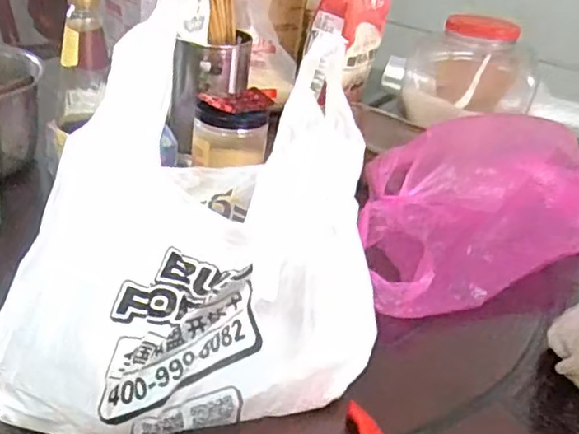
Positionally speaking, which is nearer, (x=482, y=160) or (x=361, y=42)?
(x=482, y=160)

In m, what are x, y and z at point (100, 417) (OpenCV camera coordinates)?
(-0.121, 0.128, 0.394)

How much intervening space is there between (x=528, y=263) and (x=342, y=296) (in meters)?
0.27

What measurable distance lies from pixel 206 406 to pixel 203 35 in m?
0.53

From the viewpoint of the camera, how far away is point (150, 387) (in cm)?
41.8

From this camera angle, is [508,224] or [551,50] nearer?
[508,224]

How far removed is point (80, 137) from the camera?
41.6cm

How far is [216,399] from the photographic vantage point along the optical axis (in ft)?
1.45

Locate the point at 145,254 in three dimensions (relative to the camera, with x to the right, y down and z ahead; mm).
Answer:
(-90, 23, 388)

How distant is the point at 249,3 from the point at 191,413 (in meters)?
0.72

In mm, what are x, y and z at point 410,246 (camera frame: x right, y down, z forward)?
(126, 31, 701)

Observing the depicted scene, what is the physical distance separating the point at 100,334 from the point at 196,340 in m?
0.07

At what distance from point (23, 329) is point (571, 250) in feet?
1.80

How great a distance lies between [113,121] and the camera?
392 millimetres

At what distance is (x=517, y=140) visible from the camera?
0.73m

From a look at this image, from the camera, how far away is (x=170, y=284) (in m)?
0.40

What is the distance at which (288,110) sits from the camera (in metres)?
0.43

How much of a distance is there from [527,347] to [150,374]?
14.39 inches

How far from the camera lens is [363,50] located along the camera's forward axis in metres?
1.01

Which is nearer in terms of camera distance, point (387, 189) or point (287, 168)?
point (287, 168)

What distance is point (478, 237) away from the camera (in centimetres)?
70.5

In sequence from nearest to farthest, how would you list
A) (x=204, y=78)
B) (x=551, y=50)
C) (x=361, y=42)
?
1. (x=204, y=78)
2. (x=361, y=42)
3. (x=551, y=50)

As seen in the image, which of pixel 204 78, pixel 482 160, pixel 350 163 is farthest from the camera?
pixel 204 78
